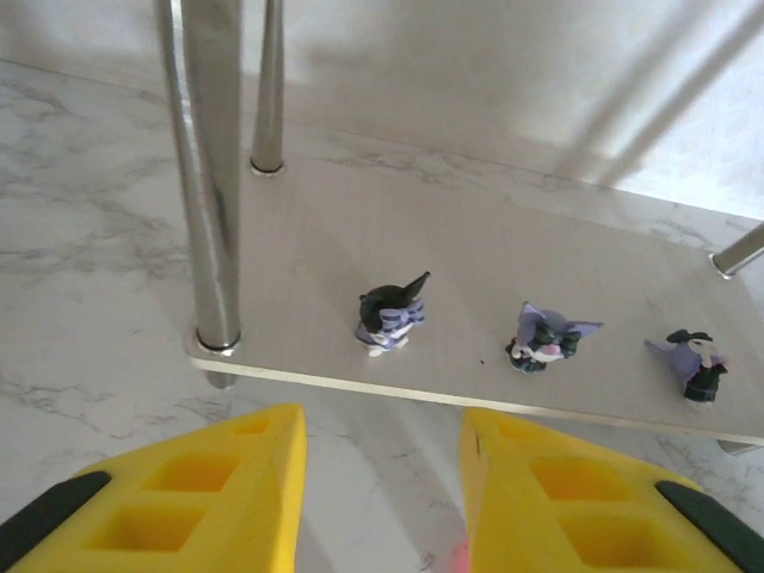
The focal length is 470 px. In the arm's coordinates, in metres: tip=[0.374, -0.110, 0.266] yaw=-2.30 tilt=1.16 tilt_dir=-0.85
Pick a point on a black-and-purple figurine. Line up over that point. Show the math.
Black-and-purple figurine: pixel (696, 361)
Where the gripper would land: (287, 542)
Gap right in the picture ≈ 0.288 m
Gap up in the picture ≈ 0.131 m
Picture right, in the arm's axes = (cos(yaw), sin(yaw)) = (cos(-2.30), sin(-2.30)) = (-0.666, -0.746)
Picture up, in the arm's axes = (-sin(yaw), cos(yaw)) = (0.746, -0.666)
Move = gap right × picture right + gap up × picture up = 0.288 × (-0.666, -0.746) + 0.131 × (0.746, -0.666) = (-0.094, -0.302) m
Goal = tip + move = (0.374, -0.110) + (-0.094, -0.302) = (0.280, -0.412) m
Length of the move = √((-0.094)² + (-0.302)²) = 0.316 m
Lined up before moving (within 0.02 m)? 0.316 ≥ 0.02, so no
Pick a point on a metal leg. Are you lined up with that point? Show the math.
Metal leg: pixel (199, 30)
Where the gripper would land: (287, 542)
Gap right in the picture ≈ -0.060 m
Gap up in the picture ≈ 0.102 m
Picture right, in the arm's axes = (cos(yaw), sin(yaw)) = (cos(-2.30), sin(-2.30)) = (-0.666, -0.746)
Picture up, in the arm's axes = (-sin(yaw), cos(yaw)) = (0.746, -0.666)
Move = gap right × picture right + gap up × picture up = -0.060 × (-0.666, -0.746) + 0.102 × (0.746, -0.666) = (0.116, -0.023) m
Goal = tip + move = (0.374, -0.110) + (0.116, -0.023) = (0.490, -0.133) m
Length of the move = √(0.116² + (-0.023)²) = 0.118 m
Lined up (within 0.02 m)? 0.118 ≥ 0.02, so no
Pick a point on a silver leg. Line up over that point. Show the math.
Silver leg: pixel (266, 161)
Where the gripper would land: (287, 542)
Gap right in the picture ≈ -0.054 m
Gap up in the picture ≈ 0.266 m
Picture right, in the arm's axes = (cos(yaw), sin(yaw)) = (cos(-2.30), sin(-2.30)) = (-0.666, -0.746)
Picture up, in the arm's axes = (-sin(yaw), cos(yaw)) = (0.746, -0.666)
Move = gap right × picture right + gap up × picture up = -0.054 × (-0.666, -0.746) + 0.266 × (0.746, -0.666) = (0.234, -0.137) m
Goal = tip + move = (0.374, -0.110) + (0.234, -0.137) = (0.608, -0.247) m
Length of the move = √(0.234² + (-0.137)²) = 0.271 m
Lined up before moving (within 0.02 m)? 0.271 ≥ 0.02, so no
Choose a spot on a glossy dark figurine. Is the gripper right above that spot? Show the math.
Glossy dark figurine: pixel (390, 309)
Where the gripper would land: (287, 542)
Gap right in the picture ≈ 0.039 m
Gap up in the picture ≈ 0.118 m
Picture right, in the arm's axes = (cos(yaw), sin(yaw)) = (cos(-2.30), sin(-2.30)) = (-0.666, -0.746)
Picture up, in the arm's axes = (-sin(yaw), cos(yaw)) = (0.746, -0.666)
Move = gap right × picture right + gap up × picture up = 0.039 × (-0.666, -0.746) + 0.118 × (0.746, -0.666) = (0.062, -0.108) m
Goal = tip + move = (0.374, -0.110) + (0.062, -0.108) = (0.436, -0.218) m
Length of the move = √(0.062² + (-0.108)²) = 0.125 m
Lined up (within 0.02 m)? 0.125 ≥ 0.02, so no
